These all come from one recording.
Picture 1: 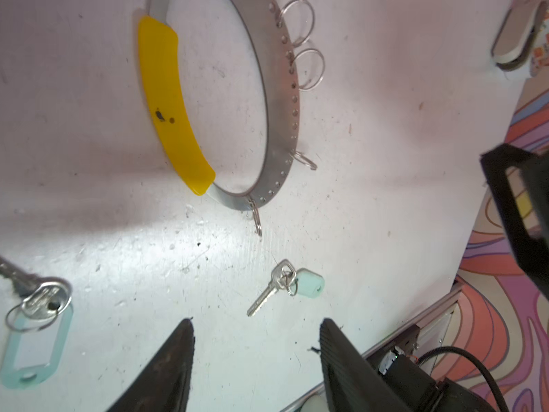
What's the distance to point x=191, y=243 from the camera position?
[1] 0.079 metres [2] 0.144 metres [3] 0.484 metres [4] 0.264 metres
2
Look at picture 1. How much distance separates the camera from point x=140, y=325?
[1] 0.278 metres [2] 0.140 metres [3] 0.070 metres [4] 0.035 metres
2
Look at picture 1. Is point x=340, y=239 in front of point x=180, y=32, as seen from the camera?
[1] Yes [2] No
2
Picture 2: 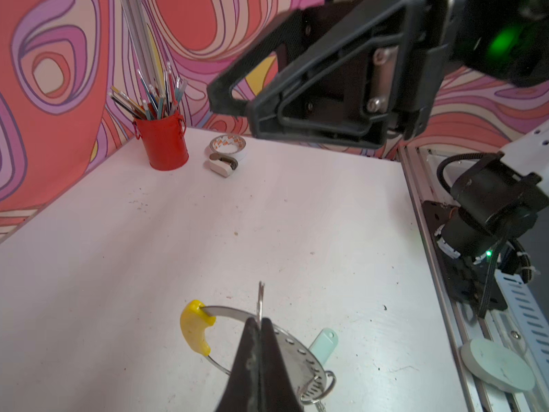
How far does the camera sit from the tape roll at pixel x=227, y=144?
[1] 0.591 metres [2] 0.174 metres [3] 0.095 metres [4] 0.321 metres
1
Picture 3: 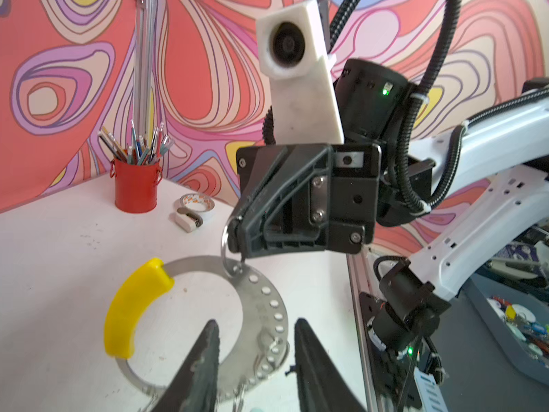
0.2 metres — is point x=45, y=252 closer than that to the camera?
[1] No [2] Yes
1
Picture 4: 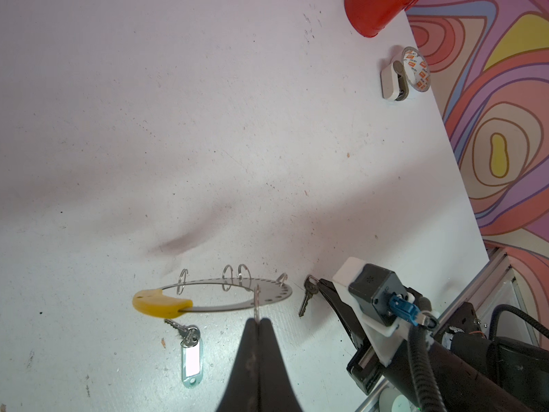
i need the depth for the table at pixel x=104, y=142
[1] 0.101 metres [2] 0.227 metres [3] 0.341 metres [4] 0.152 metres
2
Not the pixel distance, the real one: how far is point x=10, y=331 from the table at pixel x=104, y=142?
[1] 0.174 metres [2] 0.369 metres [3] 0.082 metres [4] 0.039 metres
1
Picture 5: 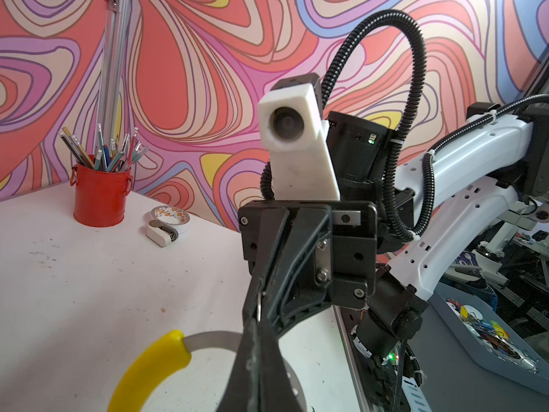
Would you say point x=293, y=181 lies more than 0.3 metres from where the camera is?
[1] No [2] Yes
1
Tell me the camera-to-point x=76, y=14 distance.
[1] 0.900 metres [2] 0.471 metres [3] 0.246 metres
2
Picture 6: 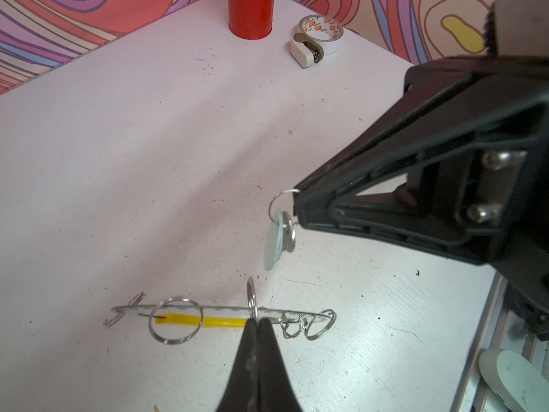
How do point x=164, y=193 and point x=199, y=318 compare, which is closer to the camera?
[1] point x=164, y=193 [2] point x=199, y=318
2
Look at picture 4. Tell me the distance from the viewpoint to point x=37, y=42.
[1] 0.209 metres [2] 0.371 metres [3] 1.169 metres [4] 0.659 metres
1
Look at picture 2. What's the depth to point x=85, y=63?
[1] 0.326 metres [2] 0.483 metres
2
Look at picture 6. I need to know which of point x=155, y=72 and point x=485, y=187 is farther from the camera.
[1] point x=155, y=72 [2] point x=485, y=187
1
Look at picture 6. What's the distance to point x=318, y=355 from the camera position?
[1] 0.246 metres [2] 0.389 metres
1
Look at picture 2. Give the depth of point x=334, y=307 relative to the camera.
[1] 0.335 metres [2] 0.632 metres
1
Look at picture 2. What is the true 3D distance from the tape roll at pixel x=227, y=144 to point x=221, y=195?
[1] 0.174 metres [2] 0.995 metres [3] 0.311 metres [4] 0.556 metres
1
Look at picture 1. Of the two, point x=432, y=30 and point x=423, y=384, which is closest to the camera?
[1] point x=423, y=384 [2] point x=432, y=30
2
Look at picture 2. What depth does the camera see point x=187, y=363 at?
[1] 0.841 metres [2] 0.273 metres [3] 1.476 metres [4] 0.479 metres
2
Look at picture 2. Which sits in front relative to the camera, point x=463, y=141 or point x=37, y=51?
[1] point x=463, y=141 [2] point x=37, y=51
2
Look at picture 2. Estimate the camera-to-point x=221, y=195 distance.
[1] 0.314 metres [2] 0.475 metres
2
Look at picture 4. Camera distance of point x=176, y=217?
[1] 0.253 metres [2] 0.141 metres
1
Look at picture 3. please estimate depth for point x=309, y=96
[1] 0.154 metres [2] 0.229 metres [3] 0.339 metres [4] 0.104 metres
1
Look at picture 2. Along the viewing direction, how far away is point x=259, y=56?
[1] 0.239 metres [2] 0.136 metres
2
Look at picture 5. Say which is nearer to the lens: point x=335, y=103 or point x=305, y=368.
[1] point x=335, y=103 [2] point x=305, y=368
2
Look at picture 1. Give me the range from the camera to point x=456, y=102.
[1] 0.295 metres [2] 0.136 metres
1
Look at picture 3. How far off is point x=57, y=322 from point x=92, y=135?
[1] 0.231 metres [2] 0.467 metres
2
